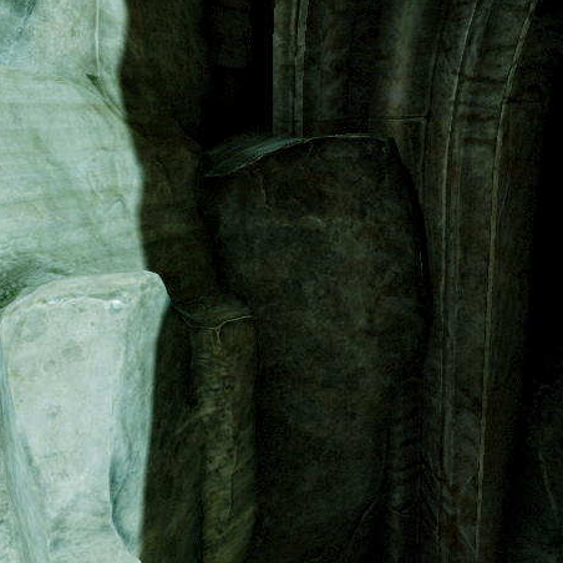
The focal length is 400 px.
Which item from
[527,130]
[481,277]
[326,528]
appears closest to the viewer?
[527,130]

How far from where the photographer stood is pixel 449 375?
245 cm

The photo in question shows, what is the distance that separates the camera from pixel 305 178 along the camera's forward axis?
6.49 ft

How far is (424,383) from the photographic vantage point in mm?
2610

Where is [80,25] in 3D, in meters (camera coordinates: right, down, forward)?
(-0.86, -1.10, 1.56)

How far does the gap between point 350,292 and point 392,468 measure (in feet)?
4.43

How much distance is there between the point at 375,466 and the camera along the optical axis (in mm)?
2786

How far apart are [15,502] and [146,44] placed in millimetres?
2053

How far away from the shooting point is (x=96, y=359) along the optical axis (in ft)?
4.31

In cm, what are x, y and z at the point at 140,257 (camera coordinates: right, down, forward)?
(-64, -12, 177)

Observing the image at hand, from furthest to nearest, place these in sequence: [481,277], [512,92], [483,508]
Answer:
[483,508]
[481,277]
[512,92]

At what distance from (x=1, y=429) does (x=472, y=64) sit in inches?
101

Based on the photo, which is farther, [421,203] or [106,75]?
[421,203]

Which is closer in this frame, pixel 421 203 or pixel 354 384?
pixel 421 203

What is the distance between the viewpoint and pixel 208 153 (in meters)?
2.21

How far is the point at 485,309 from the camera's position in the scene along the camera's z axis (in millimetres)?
2238

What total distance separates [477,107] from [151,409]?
2.00 meters

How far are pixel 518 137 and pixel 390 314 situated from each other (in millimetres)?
1096

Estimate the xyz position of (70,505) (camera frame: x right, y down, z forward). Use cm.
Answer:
(-67, 70, 133)

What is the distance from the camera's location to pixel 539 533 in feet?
8.93

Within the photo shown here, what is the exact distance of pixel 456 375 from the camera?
7.95 feet

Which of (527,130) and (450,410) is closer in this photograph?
(527,130)

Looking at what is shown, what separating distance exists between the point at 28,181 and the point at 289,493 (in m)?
2.29
